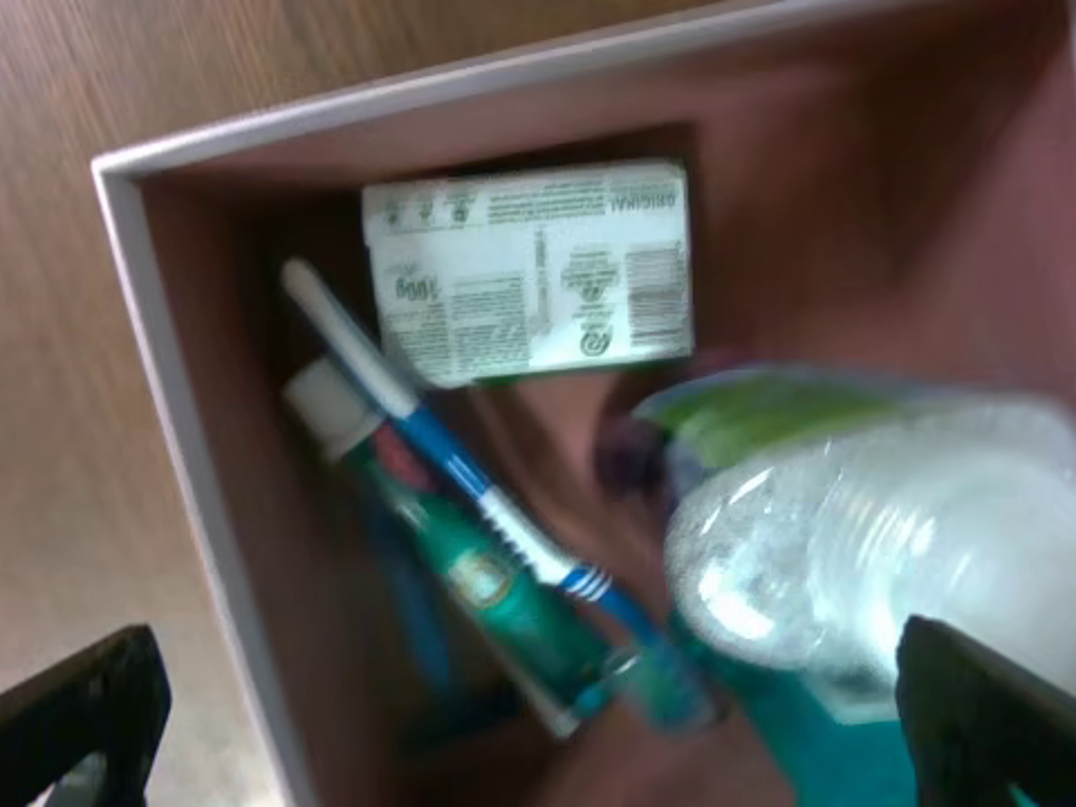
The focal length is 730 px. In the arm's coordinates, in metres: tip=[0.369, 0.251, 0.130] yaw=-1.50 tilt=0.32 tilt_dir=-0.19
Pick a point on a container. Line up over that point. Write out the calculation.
Container: at (915, 144)
Where the gripper would land: (481, 480)
Offset right in the image ≈ 0.122 m
Offset up in the image ≈ 0.095 m
Image right, in the arm's axes = (cos(yaw), sin(yaw)) = (cos(-1.50), sin(-1.50)) = (0.071, -0.997)
Image up, in the arm's axes = (-sin(yaw), cos(yaw)) = (0.997, 0.071)
Move = offset right × image right + offset up × image up = 0.122 × (0.071, -0.997) + 0.095 × (0.997, 0.071) = (0.103, -0.115) m
Target = tip + move = (0.369, 0.251) + (0.103, -0.115) = (0.472, 0.136) m
Distance to move = √(0.103² + (-0.115)²) = 0.154 m
Lined up before the move (within 0.02 m)? 0.154 ≥ 0.02, so no
